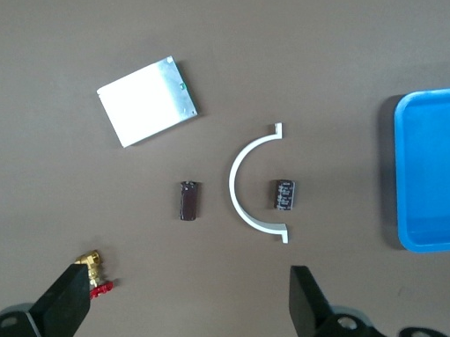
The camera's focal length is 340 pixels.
From the viewpoint of someone looking back toward the camera, is the white curved bracket right of the brown electrolytic capacitor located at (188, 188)?
Answer:
no
To touch the brown electrolytic capacitor and then the white curved bracket, should the gripper travel to the right or left?
Answer:
right
